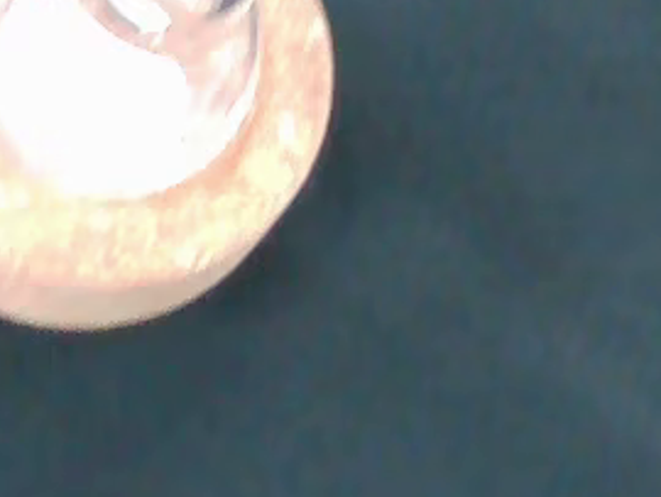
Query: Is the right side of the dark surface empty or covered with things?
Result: The right side of the dark surface is empty.
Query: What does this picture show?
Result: It shows part of a round, light tan object with a shiny, clear and bright white middle, on a dark blue-grey surface.
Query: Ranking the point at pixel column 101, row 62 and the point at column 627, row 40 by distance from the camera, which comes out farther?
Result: The point at column 627, row 40 is the more distant one.
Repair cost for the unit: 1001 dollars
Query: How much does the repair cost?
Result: 1001 dollars
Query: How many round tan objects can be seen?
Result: Just one
